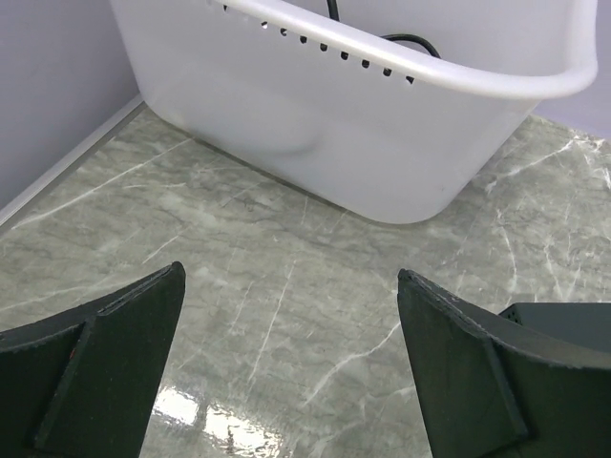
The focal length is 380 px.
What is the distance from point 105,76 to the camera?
342 millimetres

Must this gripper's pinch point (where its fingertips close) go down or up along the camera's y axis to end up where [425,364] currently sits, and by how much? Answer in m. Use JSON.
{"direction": "down", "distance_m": 0.024}

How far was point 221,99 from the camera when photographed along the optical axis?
26.3 centimetres

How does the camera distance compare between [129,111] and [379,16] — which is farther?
[379,16]

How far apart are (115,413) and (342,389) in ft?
0.498

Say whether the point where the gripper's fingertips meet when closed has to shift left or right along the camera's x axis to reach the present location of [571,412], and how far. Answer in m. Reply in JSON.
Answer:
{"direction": "right", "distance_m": 0.045}

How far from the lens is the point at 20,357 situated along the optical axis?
6.5 cm

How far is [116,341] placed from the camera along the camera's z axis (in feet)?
0.319

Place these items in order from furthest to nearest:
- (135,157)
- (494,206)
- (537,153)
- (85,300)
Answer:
(537,153) > (494,206) > (135,157) > (85,300)

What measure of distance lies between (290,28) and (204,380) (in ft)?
0.635

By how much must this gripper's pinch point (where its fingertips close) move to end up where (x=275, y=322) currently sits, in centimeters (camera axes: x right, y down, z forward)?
(-1.3, 4.1, 9.1)

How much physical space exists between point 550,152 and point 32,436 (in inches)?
18.42

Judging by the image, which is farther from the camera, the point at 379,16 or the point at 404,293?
the point at 379,16

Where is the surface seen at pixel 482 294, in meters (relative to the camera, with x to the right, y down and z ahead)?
(0.133, 0.047, 0.276)

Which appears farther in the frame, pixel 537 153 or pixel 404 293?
pixel 537 153

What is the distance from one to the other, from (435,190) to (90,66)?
0.309 meters

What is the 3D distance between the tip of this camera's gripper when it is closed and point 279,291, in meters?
0.107

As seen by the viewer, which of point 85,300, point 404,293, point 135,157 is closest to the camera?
point 404,293

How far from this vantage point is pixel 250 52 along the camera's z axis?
0.212m

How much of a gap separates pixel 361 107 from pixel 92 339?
0.174 m

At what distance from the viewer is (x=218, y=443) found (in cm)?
19.6

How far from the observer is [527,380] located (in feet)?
0.207

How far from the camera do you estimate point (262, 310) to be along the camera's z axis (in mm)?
244

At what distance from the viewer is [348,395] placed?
22.1cm

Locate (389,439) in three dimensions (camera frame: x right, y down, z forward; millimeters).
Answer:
(49, 118, 210)

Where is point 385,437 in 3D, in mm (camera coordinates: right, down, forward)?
(46, 117, 210)

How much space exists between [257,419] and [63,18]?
324 millimetres
